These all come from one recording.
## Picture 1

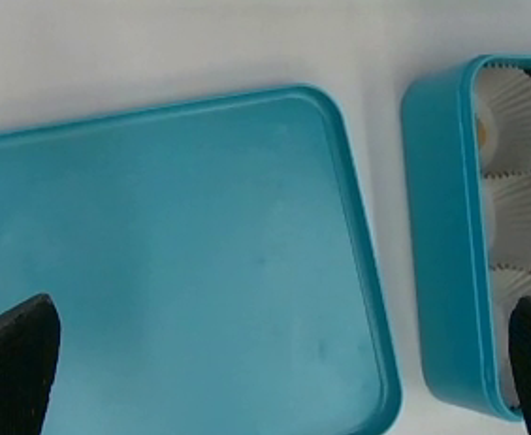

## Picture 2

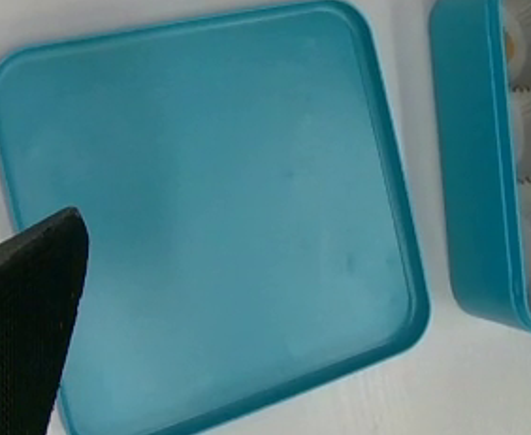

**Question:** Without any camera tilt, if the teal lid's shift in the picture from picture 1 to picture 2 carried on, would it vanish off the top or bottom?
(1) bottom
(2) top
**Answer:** (2)

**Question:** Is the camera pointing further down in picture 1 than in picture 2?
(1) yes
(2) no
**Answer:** (2)

